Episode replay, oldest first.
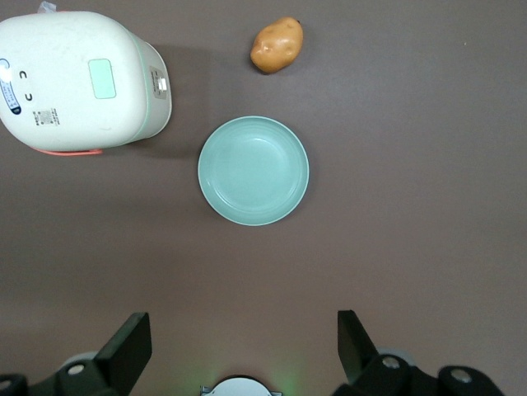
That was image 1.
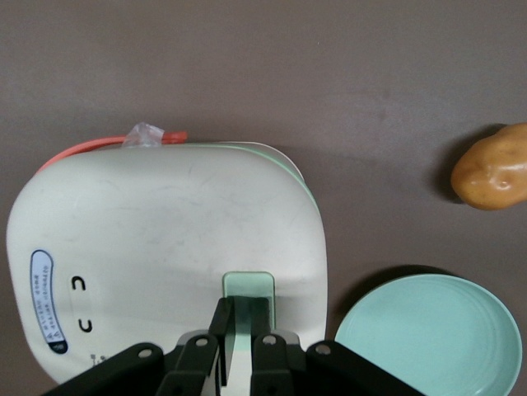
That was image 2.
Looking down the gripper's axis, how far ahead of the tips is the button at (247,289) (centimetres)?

0.7 centimetres

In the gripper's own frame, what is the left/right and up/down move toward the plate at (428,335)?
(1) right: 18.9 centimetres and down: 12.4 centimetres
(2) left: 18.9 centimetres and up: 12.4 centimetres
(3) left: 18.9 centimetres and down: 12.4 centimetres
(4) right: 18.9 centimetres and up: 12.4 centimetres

1

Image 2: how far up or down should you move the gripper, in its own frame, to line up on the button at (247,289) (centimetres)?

up: 0.6 centimetres

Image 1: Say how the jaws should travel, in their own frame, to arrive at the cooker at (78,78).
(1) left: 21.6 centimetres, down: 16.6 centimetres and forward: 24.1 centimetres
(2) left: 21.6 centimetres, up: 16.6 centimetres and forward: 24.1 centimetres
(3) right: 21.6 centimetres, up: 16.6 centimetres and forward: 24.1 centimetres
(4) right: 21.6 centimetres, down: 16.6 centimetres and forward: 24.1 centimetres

2

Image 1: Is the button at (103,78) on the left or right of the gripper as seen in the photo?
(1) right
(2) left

2

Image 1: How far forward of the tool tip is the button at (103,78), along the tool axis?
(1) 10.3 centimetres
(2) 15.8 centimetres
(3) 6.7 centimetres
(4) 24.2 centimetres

4

